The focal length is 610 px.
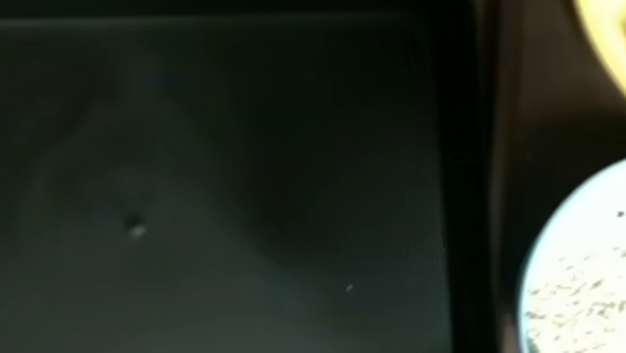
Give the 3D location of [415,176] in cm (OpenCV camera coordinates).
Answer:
(4.4, 0.0, 25.6)

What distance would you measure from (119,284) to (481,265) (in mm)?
142

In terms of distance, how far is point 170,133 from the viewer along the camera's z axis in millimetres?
259

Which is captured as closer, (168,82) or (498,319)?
(498,319)

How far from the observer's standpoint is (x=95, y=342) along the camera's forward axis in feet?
0.823

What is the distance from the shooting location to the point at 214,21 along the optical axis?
0.866 feet

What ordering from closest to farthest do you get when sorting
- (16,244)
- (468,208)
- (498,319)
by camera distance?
1. (498,319)
2. (468,208)
3. (16,244)

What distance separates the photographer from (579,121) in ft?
0.841

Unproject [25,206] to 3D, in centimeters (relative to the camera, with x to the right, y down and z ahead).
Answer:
(-11.0, 1.3, 25.7)

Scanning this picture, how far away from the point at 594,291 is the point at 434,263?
2.78 inches

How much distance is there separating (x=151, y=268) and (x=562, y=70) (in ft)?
0.627

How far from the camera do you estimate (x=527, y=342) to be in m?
0.240

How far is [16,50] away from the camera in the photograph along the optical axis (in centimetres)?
26.5

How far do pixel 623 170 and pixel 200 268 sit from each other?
0.561 feet

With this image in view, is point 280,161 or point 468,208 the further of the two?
point 280,161

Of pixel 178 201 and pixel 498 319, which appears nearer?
pixel 498 319

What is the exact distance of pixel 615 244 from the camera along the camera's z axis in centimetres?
24.7

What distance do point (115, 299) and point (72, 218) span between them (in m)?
0.036

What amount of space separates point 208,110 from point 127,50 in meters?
0.039

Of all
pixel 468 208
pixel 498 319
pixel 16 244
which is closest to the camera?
pixel 498 319

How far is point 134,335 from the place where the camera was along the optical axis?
0.251 m

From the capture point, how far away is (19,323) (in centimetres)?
25.3

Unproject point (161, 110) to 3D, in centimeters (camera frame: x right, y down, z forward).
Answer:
(-5.9, -2.5, 26.0)
